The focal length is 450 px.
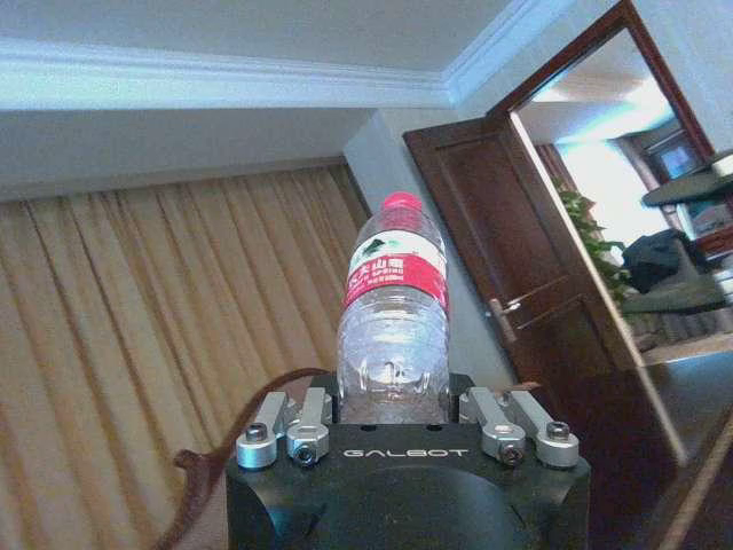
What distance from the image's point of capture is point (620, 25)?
7.391 ft

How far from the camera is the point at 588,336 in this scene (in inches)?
101.18

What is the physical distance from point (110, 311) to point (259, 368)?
810 millimetres

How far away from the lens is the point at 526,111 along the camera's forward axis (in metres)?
2.859

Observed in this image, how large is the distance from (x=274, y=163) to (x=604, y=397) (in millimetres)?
2535

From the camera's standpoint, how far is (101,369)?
2.077 m

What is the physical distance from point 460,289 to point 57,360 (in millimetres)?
1986

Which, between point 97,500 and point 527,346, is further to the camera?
point 527,346

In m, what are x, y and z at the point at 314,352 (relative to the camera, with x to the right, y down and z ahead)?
(-0.337, 0.438, 2.764)

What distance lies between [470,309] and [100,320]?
6.132 ft

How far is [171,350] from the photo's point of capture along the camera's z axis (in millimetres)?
2305

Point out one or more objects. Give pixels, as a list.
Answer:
- bottle (394, 309)

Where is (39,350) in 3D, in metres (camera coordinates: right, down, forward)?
(-1.469, 0.309, 1.988)

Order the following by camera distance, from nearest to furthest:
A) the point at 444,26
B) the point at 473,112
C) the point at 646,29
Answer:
the point at 646,29
the point at 444,26
the point at 473,112

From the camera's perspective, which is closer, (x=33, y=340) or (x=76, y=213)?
(x=33, y=340)

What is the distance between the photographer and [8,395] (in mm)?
1876

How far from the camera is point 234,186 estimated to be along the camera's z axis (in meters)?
2.875

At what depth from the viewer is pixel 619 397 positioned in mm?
798
